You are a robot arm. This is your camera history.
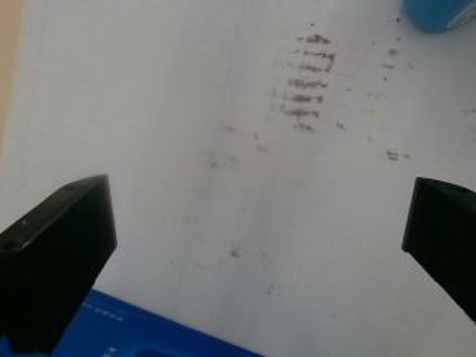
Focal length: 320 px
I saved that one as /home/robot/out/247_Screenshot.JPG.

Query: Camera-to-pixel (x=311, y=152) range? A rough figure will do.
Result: 251 mm
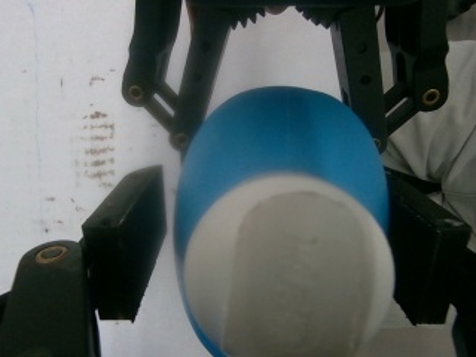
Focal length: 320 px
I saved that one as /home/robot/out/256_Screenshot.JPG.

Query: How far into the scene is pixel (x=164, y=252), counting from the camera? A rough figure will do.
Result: 304 mm
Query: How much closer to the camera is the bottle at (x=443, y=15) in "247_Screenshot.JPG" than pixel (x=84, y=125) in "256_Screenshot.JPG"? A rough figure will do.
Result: 90 mm
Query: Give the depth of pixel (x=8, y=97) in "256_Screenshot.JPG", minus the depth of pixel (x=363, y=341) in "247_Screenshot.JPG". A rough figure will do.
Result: 47 mm
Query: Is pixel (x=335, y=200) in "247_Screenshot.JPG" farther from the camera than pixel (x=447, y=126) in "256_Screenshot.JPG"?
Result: No
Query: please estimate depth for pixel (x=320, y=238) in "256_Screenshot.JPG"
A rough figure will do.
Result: 65 mm
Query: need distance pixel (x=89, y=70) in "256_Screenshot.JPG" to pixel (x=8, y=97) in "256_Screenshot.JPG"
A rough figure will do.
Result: 87 mm
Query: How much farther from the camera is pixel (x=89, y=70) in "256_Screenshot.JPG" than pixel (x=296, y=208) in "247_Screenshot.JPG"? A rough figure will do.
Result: 40 mm
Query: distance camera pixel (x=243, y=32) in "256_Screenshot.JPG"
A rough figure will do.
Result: 286 mm
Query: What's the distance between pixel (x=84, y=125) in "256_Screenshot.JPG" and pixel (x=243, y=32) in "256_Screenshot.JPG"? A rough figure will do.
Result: 171 mm
